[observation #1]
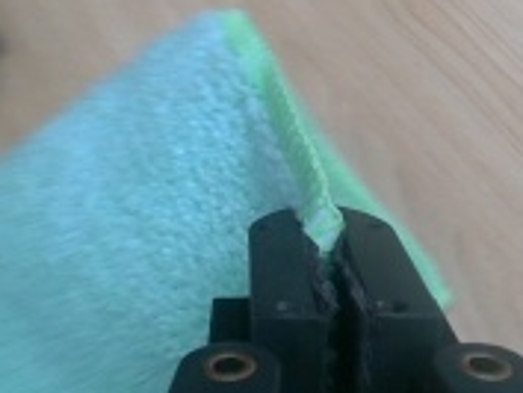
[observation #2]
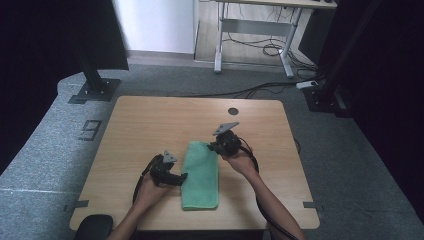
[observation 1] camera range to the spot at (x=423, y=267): 7.7 inches
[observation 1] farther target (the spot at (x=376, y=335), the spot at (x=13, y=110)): the spot at (x=13, y=110)
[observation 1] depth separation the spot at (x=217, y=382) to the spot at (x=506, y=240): 5.3 inches
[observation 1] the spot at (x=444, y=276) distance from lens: 7.7 inches
